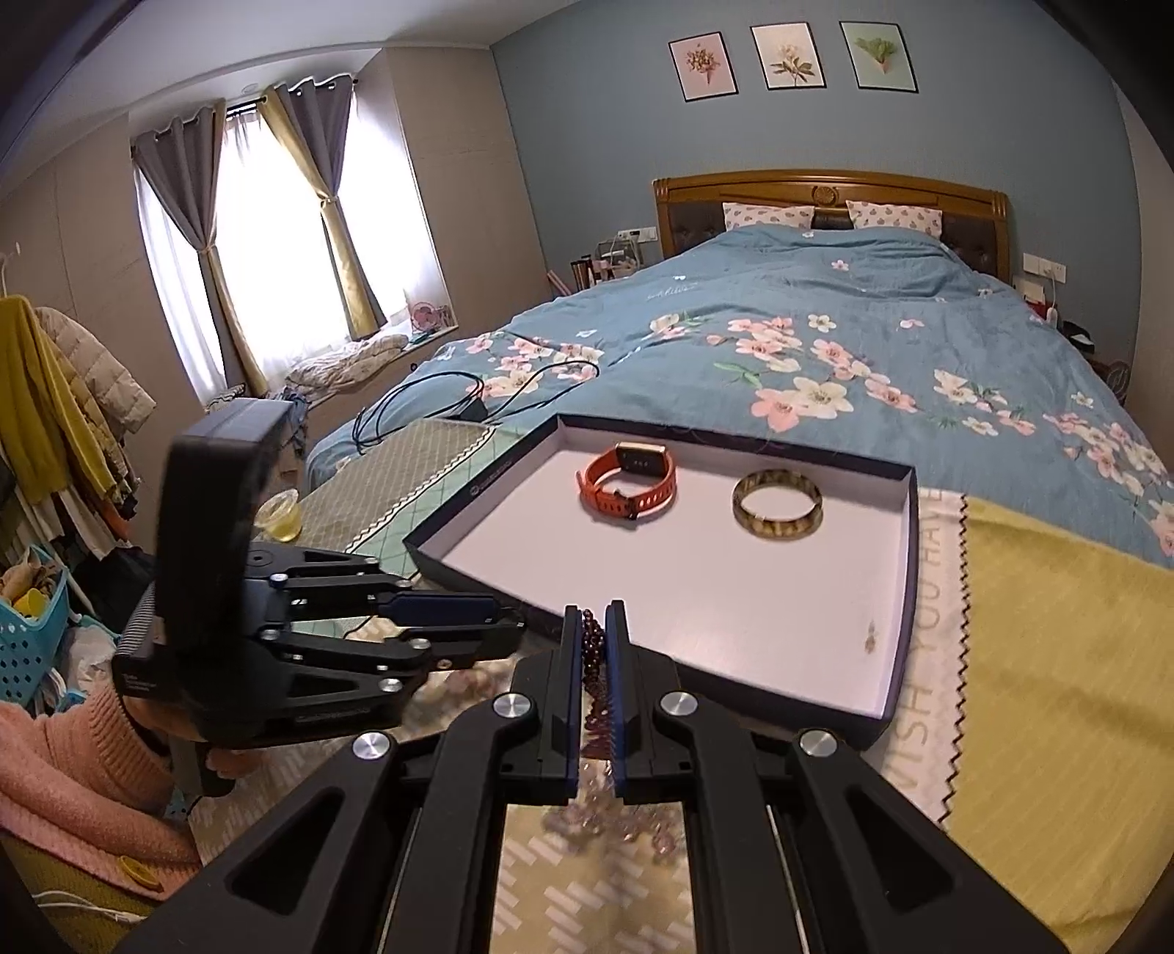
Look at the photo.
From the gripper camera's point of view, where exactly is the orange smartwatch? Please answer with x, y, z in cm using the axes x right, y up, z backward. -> (2.8, 3.8, -34.5)
